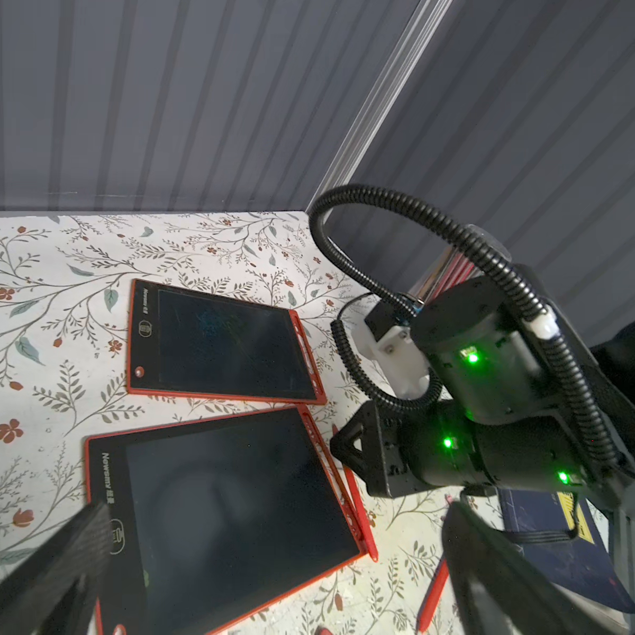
The red stylus at (371, 547) is the target. How far do I shift sideways and vertically to align? Roughly is fine. Tell me briefly. The move is 9 cm right and 23 cm down.
How far does the arm still need to advance before the fingertips are even with the red tablet at (216, 347)? Roughly is fine. Tell me briefly. 28 cm or so.
The red stylus at (371, 547): how far in front of the fingers, along the direction the hand points? Roughly is fine. Tell me briefly. 14 cm in the pointing direction.
